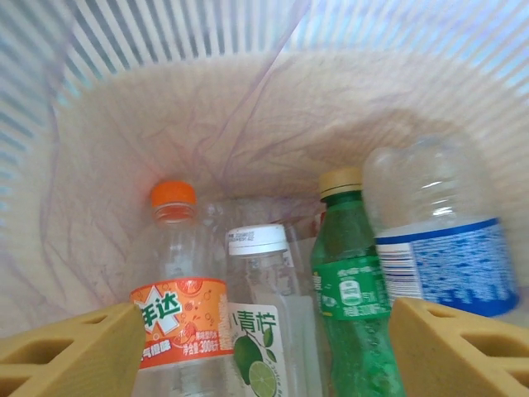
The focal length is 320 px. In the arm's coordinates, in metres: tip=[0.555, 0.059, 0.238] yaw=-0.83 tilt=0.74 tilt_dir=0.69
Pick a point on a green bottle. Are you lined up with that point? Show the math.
Green bottle: at (355, 314)
Spot straight below the gripper: (254, 301)
Error right in the image ≈ 0.058 m
Error up in the image ≈ -0.007 m
Image right, in the arm's axes = (cos(yaw), sin(yaw)) = (cos(-0.83), sin(-0.83)) = (0.675, -0.738)
Image up, in the arm's axes = (-sin(yaw), cos(yaw)) = (0.738, 0.675)
Move = error right × image right + error up × image up = 0.058 × (0.675, -0.738) + (-0.007) × (0.738, 0.675) = (0.034, -0.048) m
Target = tip + move = (0.555, 0.059) + (0.034, -0.048) = (0.589, 0.011) m
Length of the move = √(0.034² + (-0.048)²) = 0.059 m
Lined up (within 0.02 m)? 0.059 ≥ 0.02, so no
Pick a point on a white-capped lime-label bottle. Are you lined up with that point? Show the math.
White-capped lime-label bottle: at (260, 331)
Spot straight below the gripper: (254, 301)
Error right in the image ≈ 0.004 m
Error up in the image ≈ -0.018 m
Image right, in the arm's axes = (cos(yaw), sin(yaw)) = (cos(-0.83), sin(-0.83)) = (0.675, -0.738)
Image up, in the arm's axes = (-sin(yaw), cos(yaw)) = (0.738, 0.675)
Move = error right × image right + error up × image up = 0.004 × (0.675, -0.738) + (-0.018) × (0.738, 0.675) = (-0.011, -0.015) m
Target = tip + move = (0.555, 0.059) + (-0.011, -0.015) = (0.544, 0.044) m
Length of the move = √((-0.011)² + (-0.015)²) = 0.019 m
Lined up (within 0.02 m)? 0.019 < 0.02, so yes
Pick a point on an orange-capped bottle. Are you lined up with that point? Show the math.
Orange-capped bottle: at (173, 306)
Spot straight below the gripper: (254, 301)
Error right in the image ≈ -0.044 m
Error up in the image ≈ -0.002 m
Image right, in the arm's axes = (cos(yaw), sin(yaw)) = (cos(-0.83), sin(-0.83)) = (0.675, -0.738)
Image up, in the arm's axes = (-sin(yaw), cos(yaw)) = (0.738, 0.675)
Move = error right × image right + error up × image up = -0.044 × (0.675, -0.738) + (-0.002) × (0.738, 0.675) = (-0.031, 0.031) m
Target = tip + move = (0.555, 0.059) + (-0.031, 0.031) = (0.524, 0.090) m
Length of the move = √((-0.031)² + 0.031²) = 0.044 m
Lined up (within 0.02 m)? 0.044 ≥ 0.02, so no
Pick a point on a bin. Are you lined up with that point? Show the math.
Bin: at (165, 50)
Spot straight below the gripper: (254, 301)
Error right in the image ≈ -0.037 m
Error up in the image ≈ 0.094 m
Image right, in the arm's axes = (cos(yaw), sin(yaw)) = (cos(-0.83), sin(-0.83)) = (0.675, -0.738)
Image up, in the arm's axes = (-sin(yaw), cos(yaw)) = (0.738, 0.675)
Move = error right × image right + error up × image up = -0.037 × (0.675, -0.738) + 0.094 × (0.738, 0.675) = (0.044, 0.091) m
Target = tip + move = (0.555, 0.059) + (0.044, 0.091) = (0.599, 0.150) m
Length of the move = √(0.044² + 0.091²) = 0.101 m
Lined up (within 0.02 m)? 0.101 ≥ 0.02, so no
